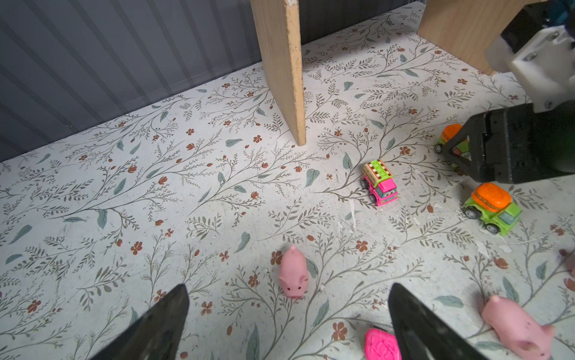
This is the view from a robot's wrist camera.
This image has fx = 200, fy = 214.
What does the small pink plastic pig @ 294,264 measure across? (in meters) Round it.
I'd say 0.03 meters.
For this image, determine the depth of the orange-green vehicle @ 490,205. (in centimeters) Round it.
Looks like 22 centimeters.
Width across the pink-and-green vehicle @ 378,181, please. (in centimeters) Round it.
Close to 4 centimeters.
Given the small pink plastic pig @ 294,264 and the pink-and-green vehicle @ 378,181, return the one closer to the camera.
Looks like the small pink plastic pig.
